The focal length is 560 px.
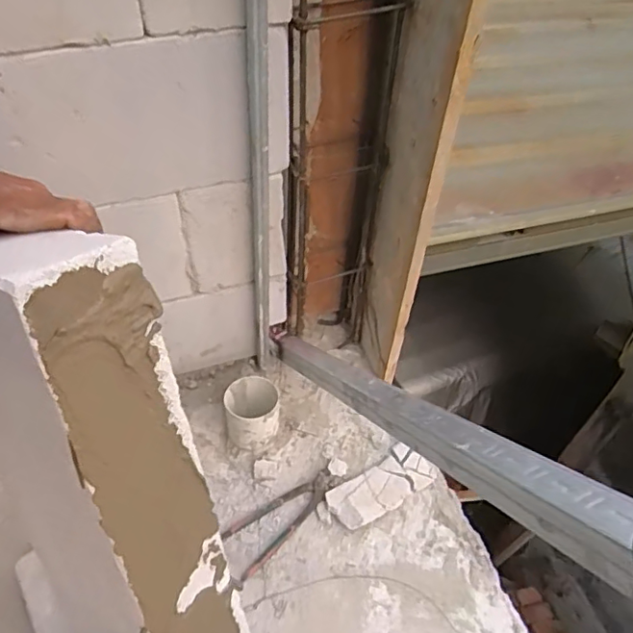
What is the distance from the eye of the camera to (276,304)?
98.0 cm

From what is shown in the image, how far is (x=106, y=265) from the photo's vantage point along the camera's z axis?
1.030 feet

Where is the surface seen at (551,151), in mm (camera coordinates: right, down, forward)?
(635, -446, 1526)

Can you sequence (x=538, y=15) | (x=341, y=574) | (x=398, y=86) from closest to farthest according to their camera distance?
(x=398, y=86) → (x=341, y=574) → (x=538, y=15)

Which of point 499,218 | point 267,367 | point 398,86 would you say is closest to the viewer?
point 398,86

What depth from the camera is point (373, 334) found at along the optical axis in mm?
1044

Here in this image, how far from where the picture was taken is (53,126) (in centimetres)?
64.1

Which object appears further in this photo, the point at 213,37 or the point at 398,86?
the point at 398,86

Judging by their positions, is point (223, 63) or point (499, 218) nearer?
point (223, 63)

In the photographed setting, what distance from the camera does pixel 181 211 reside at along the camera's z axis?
787 millimetres

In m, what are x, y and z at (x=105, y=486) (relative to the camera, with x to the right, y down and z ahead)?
(-0.127, 0.102, 0.339)

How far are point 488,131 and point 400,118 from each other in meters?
0.959

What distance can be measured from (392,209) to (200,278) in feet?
1.040

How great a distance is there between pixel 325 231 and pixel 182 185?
12.23 inches

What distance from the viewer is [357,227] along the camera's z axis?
0.945 meters

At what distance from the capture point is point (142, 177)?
0.723 metres

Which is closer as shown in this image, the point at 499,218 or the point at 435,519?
the point at 435,519

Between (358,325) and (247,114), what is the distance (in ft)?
1.706

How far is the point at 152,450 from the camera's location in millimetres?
359

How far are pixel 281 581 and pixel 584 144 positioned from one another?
137.5cm

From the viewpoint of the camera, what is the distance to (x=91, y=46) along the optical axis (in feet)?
1.952

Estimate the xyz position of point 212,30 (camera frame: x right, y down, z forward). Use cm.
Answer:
(-11.3, -31.0, 61.2)

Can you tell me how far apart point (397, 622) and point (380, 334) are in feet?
1.509
